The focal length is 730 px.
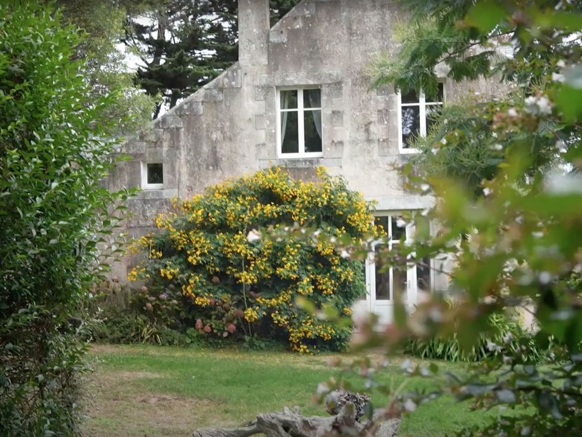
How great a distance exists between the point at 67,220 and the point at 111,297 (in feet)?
27.7

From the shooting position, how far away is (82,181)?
419 cm

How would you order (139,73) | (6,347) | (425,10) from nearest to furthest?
(6,347), (425,10), (139,73)

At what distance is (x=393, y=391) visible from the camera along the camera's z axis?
1.58 m

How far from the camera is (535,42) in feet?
11.6

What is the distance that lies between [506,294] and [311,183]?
10361mm

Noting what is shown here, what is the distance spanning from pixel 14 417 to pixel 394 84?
4.04 m

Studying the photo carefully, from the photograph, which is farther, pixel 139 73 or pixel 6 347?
pixel 139 73

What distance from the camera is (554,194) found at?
1.96 feet

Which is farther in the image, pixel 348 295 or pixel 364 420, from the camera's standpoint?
pixel 348 295

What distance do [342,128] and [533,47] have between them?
10.2 m

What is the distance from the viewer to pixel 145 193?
1267cm

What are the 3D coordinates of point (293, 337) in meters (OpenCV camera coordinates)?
(0.03, 1.82, 11.27)

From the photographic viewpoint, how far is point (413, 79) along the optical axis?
19.3ft

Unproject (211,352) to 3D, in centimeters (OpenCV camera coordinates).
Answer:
(-117, 199, 1092)

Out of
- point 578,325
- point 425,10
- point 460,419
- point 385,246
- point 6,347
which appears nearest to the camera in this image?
point 578,325

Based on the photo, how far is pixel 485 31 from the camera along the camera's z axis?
896mm

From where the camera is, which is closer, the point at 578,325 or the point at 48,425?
the point at 578,325

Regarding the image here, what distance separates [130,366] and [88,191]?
18.8 ft

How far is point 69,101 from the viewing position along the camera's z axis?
4.17 metres

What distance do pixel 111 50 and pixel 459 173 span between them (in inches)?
321

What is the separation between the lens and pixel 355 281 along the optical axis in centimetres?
1172

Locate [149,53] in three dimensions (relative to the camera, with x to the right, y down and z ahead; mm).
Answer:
(-3849, -4492, 20006)
